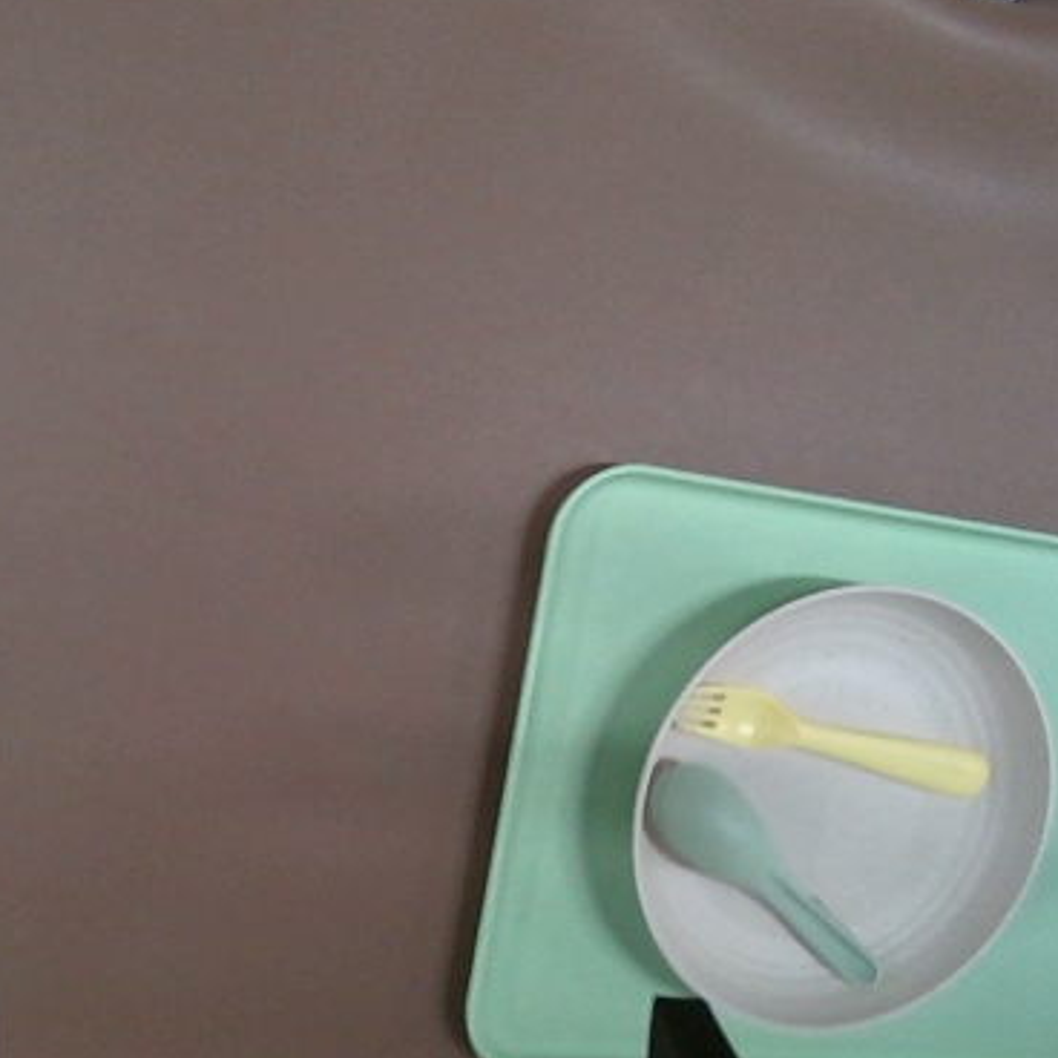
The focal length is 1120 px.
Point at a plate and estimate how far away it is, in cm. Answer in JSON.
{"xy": [921, 869], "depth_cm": 50.0}
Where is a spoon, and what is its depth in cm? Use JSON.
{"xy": [705, 823], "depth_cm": 46.1}
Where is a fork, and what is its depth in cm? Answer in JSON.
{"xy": [743, 717], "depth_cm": 46.9}
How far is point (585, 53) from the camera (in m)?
0.422
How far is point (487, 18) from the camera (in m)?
0.412
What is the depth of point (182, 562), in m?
0.425
